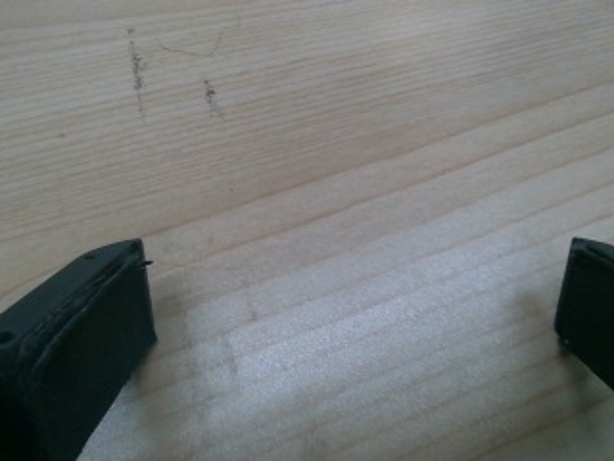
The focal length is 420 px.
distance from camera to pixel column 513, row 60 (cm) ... 13.4
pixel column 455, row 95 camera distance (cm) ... 12.8
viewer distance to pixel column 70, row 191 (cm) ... 11.6
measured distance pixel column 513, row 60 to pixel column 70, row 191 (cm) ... 14.1
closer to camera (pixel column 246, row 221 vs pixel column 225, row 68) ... pixel column 246, row 221
